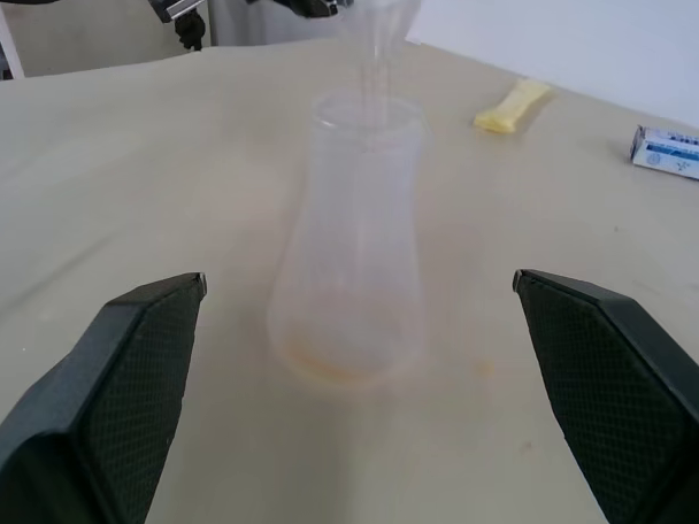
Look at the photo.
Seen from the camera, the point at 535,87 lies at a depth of 65.1 cm.
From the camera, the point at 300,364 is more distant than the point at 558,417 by 15.6 cm.
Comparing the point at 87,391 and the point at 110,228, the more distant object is the point at 110,228.
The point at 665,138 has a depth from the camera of 48.6 cm.
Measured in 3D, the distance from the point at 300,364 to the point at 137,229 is 17.0 cm.
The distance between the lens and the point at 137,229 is 32.3 cm.
